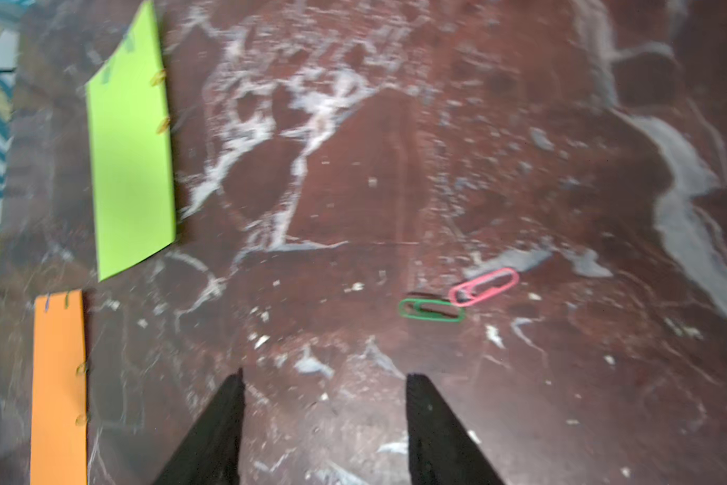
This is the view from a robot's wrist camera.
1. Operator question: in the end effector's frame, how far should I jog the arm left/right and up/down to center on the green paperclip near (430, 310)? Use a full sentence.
Move the gripper 4.8 centimetres to the right and 3.0 centimetres down.
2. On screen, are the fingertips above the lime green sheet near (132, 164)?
Nope.
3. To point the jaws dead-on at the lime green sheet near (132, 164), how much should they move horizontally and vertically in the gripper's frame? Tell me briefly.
Go 18.0 centimetres to the left and 4.0 centimetres down.
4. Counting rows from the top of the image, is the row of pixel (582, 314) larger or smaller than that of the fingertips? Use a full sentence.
The row number is smaller for pixel (582, 314).
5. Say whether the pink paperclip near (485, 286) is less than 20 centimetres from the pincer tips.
yep
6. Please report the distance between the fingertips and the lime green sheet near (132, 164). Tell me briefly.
About 30.5 centimetres from the lime green sheet near (132, 164).
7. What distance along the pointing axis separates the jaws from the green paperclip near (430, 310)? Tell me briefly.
6.0 centimetres.
